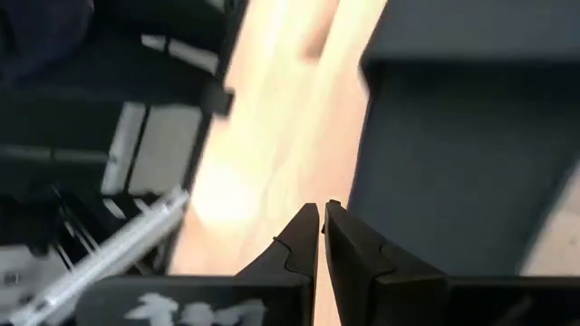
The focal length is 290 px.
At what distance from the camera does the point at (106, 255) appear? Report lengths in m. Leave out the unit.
0.243

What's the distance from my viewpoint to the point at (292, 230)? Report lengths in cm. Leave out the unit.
8.0

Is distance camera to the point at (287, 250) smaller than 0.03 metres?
no

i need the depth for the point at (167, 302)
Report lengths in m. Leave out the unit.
0.036

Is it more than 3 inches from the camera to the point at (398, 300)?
no

